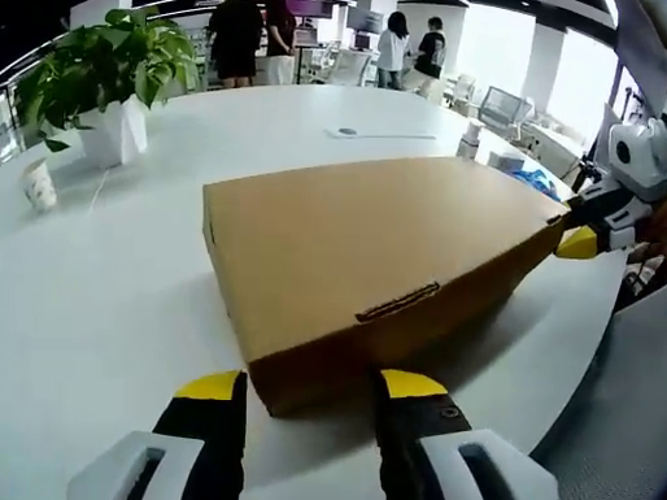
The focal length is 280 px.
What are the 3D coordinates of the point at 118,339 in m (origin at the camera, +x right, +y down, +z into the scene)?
(-0.183, 0.078, 0.173)

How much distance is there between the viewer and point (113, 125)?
32.1 centimetres

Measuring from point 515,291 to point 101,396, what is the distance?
43.0 cm

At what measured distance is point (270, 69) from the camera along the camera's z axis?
91.11 inches

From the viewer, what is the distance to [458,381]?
0.194 meters

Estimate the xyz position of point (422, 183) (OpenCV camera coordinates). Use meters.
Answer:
(0.064, -0.047, 0.185)

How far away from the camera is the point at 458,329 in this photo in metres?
0.230

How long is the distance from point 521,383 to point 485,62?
19.954 ft

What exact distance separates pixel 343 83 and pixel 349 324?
279.0 cm

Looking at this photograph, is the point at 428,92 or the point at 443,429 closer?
the point at 443,429

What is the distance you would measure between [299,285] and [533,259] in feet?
0.583

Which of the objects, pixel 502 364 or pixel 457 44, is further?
pixel 457 44

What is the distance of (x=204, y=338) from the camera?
194 mm

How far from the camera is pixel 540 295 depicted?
0.275m

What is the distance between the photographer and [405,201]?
0.161 meters

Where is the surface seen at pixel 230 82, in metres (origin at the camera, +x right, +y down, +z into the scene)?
(-0.999, -1.688, 2.233)

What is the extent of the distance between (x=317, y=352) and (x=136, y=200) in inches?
14.42

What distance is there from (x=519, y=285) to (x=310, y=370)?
0.307m

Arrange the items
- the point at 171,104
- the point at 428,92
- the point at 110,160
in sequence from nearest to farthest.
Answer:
the point at 110,160 < the point at 171,104 < the point at 428,92

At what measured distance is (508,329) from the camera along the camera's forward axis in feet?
0.772

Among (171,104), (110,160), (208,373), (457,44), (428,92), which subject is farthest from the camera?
(457,44)

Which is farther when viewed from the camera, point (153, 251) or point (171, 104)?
point (171, 104)

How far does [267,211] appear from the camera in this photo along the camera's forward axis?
14.6cm
